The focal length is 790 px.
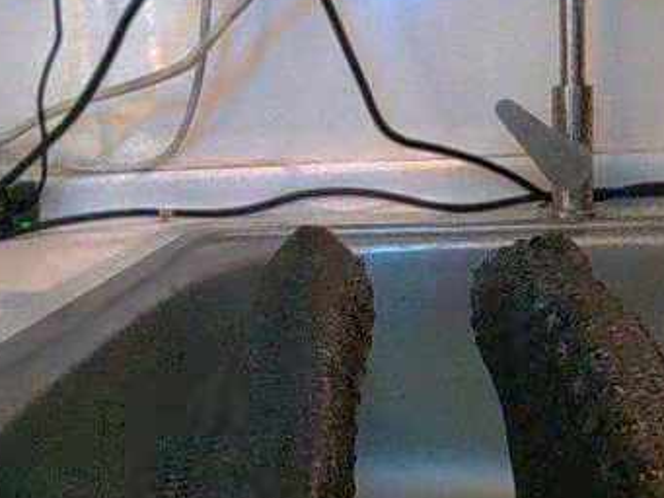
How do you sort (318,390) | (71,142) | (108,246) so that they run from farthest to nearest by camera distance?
(71,142), (108,246), (318,390)

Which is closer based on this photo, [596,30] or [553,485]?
[553,485]

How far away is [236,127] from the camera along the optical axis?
0.590 m

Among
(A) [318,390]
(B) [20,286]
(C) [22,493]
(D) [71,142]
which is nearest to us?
(A) [318,390]

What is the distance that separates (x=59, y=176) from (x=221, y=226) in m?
0.147

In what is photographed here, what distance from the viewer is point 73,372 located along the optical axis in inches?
12.81

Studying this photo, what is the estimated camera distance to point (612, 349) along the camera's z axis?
0.238ft

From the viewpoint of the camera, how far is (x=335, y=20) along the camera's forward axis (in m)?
0.479

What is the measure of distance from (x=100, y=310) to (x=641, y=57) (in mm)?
399

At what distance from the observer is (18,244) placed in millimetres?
553

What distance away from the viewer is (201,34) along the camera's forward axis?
55.2 cm

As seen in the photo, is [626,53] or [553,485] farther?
[626,53]

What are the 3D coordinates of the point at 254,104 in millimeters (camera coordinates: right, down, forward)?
(-58, -109, 582)

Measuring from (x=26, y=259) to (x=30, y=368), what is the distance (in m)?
0.214

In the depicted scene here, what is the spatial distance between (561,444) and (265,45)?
0.524m

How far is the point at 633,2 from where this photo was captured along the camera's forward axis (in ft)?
1.716

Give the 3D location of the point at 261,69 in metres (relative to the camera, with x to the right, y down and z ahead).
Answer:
(-0.052, -0.134, 0.573)

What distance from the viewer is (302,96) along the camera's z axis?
0.575 m

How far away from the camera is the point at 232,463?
0.063 metres

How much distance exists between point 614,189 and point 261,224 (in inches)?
9.92

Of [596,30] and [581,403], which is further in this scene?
[596,30]

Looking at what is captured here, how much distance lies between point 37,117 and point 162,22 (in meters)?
0.118

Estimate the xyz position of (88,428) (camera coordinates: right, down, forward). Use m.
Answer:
(-0.099, 0.073, 0.325)
